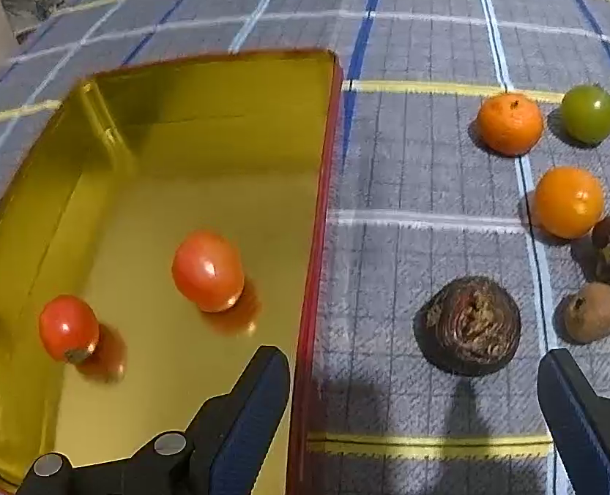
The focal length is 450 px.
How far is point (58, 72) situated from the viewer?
1.241 ft

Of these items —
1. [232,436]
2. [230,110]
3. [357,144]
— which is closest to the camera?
[232,436]

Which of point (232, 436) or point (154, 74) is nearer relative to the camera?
point (232, 436)

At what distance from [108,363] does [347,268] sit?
0.125 m

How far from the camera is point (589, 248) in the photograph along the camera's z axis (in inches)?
7.48

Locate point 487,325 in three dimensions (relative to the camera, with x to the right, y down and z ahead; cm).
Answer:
(6.7, 3.0, 15.6)

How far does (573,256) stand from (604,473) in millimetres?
157

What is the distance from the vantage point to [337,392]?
176mm

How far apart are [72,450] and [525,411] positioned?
0.201 metres

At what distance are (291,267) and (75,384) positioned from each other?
0.406 ft

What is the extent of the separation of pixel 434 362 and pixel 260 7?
35.1 cm

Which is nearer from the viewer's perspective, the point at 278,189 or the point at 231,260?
the point at 231,260

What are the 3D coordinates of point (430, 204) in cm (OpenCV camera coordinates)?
(6.3, -2.2, 22.0)

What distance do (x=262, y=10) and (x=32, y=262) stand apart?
289 millimetres

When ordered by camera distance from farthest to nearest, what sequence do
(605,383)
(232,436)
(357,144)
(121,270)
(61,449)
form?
(357,144), (121,270), (61,449), (605,383), (232,436)

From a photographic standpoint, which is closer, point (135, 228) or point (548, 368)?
point (548, 368)

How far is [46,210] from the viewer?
0.241 metres

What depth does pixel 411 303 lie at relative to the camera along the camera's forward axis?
0.631 feet

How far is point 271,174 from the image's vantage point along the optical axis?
247 mm

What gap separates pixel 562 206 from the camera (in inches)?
6.88

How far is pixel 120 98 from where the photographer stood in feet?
0.888

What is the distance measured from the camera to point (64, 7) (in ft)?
1.640

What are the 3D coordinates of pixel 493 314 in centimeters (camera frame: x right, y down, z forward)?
(7.0, 2.6, 15.7)
